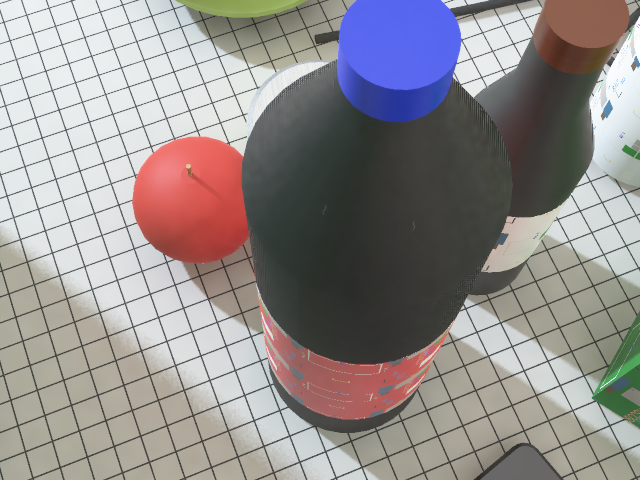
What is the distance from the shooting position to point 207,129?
566mm

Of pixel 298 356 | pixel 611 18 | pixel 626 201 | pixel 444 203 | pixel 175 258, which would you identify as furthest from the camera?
pixel 626 201

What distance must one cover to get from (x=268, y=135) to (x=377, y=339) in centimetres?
8.4

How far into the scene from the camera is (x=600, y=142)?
54.0 centimetres

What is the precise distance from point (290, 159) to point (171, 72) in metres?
0.332

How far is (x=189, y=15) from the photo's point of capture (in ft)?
1.957

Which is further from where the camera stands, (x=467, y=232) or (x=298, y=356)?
(x=298, y=356)

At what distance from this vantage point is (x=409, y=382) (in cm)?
41.7

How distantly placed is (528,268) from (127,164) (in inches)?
9.67

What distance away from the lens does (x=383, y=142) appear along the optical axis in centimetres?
24.5

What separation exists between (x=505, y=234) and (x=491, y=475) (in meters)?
0.131

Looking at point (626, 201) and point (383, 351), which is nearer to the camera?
point (383, 351)

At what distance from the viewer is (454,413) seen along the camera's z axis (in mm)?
505

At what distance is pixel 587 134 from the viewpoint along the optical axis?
389 mm

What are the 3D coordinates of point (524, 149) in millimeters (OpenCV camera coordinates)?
(85, -37, 383)

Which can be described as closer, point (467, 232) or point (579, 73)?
point (467, 232)

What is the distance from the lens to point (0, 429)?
498mm

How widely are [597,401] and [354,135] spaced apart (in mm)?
319

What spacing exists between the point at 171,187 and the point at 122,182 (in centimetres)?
8.2

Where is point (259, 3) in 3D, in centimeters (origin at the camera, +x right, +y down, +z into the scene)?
(-3.9, -15.1, 59.1)

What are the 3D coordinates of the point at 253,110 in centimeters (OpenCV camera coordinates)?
(-3.8, -7.5, 53.2)

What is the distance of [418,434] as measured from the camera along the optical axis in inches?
19.72

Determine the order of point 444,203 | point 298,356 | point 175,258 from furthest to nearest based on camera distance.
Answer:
point 175,258
point 298,356
point 444,203
